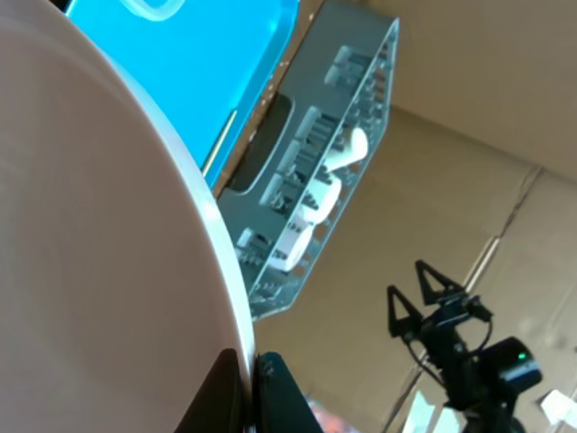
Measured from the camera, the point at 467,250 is 1.169 metres away.
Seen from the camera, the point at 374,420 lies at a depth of 1.159 metres.
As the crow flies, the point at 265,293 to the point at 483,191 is 0.686 metres.
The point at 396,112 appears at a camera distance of 1.218 metres.
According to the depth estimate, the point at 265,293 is 0.812 metres from the camera.
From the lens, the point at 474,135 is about 1.078 metres away.
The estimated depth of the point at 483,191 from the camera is 1.173 metres.
